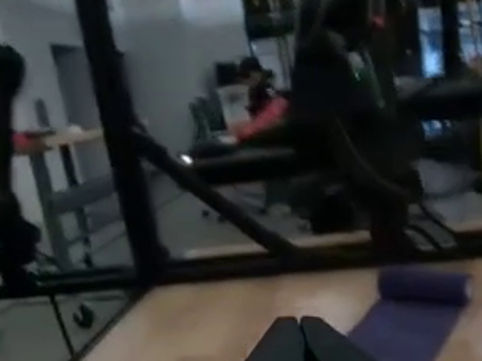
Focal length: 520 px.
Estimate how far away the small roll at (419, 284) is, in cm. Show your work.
Physical size: about 10.3 cm
Edges: (378, 281), (470, 288)
Size in pixels = sqrt((470 - 378)^2 + (288 - 281)^2) = 92 px
Distance from the camera = focal length * physical size / size in pixels = 520 * 10.3 / 92 = 58.2 cm
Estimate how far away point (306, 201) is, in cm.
55.5
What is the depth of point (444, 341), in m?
0.507
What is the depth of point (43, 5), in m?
4.537
